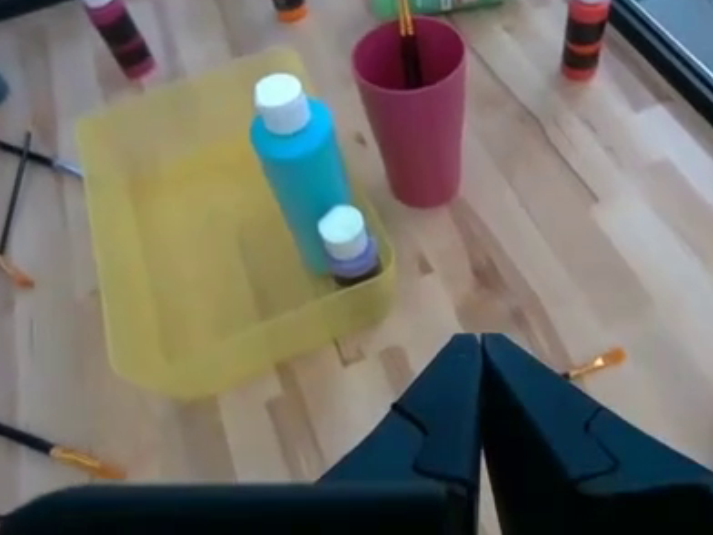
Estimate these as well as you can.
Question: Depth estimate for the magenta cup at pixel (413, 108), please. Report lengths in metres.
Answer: 0.373

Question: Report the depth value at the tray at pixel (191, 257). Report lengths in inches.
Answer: 19.3

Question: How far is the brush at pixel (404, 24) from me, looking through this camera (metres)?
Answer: 0.399

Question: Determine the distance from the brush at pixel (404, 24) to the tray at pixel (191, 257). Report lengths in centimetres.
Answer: 24.3

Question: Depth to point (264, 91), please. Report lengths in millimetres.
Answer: 330

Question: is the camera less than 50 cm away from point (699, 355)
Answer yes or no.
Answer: Yes

